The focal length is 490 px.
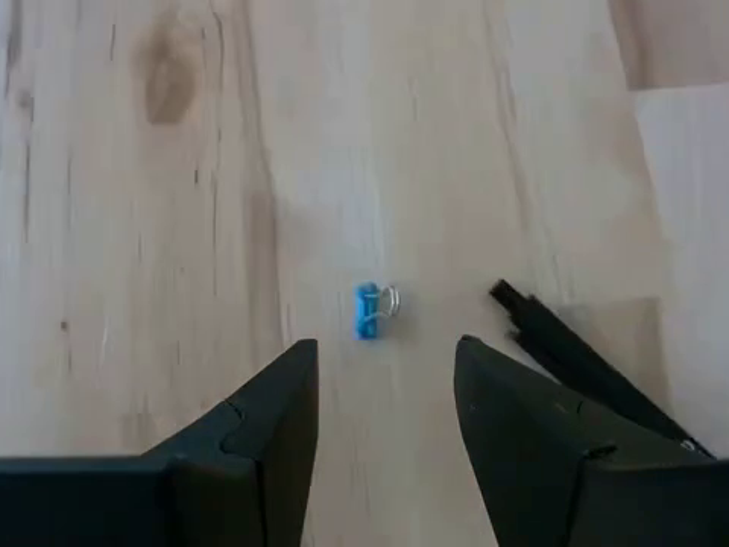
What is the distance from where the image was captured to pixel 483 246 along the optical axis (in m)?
0.152

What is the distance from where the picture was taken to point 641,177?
0.518ft

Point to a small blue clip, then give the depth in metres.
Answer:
[371, 309], 0.147 metres

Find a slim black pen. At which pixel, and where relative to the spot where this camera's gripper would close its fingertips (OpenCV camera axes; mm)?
[586, 373], offset (57, 9, 33)

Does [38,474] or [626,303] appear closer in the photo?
[38,474]

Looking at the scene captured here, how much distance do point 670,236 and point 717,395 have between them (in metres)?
0.049

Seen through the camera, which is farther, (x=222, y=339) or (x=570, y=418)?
(x=222, y=339)

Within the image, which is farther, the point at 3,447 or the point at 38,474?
the point at 3,447

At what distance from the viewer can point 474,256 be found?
152mm

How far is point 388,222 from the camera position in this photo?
154mm

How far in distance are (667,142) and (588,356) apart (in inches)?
2.99

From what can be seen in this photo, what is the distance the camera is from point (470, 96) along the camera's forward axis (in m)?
0.163

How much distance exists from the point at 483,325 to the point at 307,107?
0.090 meters

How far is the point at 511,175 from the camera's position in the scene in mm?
157

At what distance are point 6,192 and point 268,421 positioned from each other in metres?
0.142

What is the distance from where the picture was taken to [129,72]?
0.536 ft

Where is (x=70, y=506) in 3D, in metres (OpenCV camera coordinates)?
(-0.021, 0.017, 0.034)

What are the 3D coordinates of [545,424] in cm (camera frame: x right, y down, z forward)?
(2.5, 2.1, 6.8)

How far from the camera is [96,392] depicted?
0.464ft
